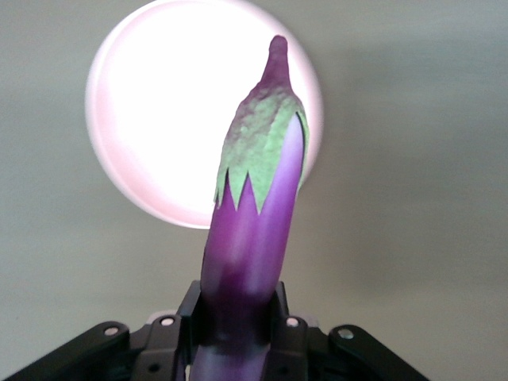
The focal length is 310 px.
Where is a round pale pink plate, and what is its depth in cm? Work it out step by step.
Location: (173, 71)
Edges: (99, 160), (300, 46)
Size in the image = sqrt((300 - 99)^2 + (160 - 46)^2) = 231 px
Physical size: about 20.1 cm
Depth = focal length * physical size / size in the image = 310 * 20.1 / 231 = 27.0 cm
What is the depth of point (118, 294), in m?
0.375
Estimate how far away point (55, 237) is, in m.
0.353
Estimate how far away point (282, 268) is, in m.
0.338
